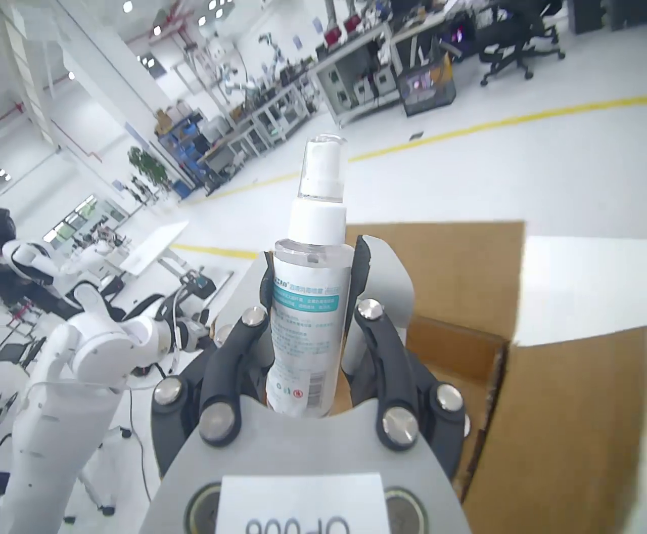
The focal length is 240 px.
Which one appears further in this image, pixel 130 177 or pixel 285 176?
pixel 130 177

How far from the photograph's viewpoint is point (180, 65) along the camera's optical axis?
5.026 meters

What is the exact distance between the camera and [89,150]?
215.51 inches

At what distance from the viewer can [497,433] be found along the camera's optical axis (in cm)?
19.2

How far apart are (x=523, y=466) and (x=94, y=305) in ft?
7.234

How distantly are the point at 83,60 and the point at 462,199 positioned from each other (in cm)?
631.9

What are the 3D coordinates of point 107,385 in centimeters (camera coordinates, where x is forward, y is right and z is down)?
(32.7, -28.6, 17.4)

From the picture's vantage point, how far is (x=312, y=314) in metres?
0.108

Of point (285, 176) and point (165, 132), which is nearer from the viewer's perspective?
point (285, 176)

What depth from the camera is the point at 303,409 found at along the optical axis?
122 mm

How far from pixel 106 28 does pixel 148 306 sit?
18.254 ft

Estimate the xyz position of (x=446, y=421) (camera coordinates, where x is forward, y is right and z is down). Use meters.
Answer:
(0.063, 0.036, 0.043)

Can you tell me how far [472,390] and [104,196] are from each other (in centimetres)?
785.2

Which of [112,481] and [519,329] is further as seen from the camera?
[112,481]

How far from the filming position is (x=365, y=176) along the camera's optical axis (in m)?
2.265

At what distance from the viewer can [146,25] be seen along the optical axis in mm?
4847

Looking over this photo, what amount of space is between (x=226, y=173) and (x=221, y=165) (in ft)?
0.587

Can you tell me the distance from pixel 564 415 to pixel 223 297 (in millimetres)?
2225

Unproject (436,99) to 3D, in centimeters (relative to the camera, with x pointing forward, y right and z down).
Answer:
(236.1, 126.2, -164.1)

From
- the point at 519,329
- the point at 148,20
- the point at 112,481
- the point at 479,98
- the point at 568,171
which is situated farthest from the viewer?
the point at 148,20

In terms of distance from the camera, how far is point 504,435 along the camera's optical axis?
0.187 m

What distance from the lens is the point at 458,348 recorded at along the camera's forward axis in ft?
1.013

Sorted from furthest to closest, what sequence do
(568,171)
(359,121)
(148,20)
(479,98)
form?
(148,20) > (359,121) > (479,98) > (568,171)
